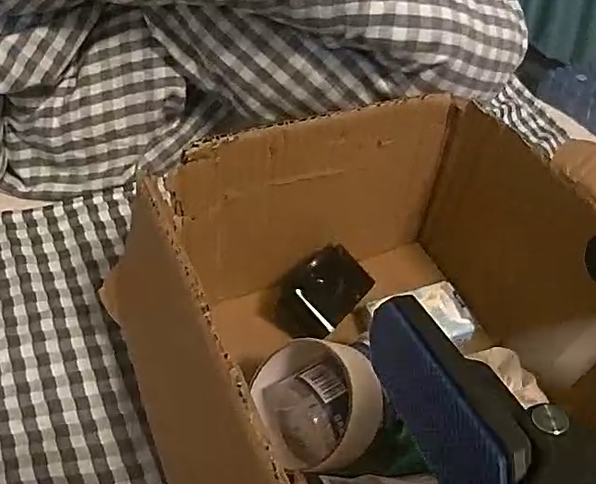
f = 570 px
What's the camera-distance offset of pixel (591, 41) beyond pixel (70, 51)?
164.7 cm
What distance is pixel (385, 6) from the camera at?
37.7 cm
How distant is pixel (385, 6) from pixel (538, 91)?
165.5 cm
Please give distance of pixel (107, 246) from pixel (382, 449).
28.2 cm
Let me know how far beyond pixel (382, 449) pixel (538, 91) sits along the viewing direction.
149.5 cm
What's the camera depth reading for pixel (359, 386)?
30.7 cm
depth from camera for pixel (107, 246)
45.8 cm
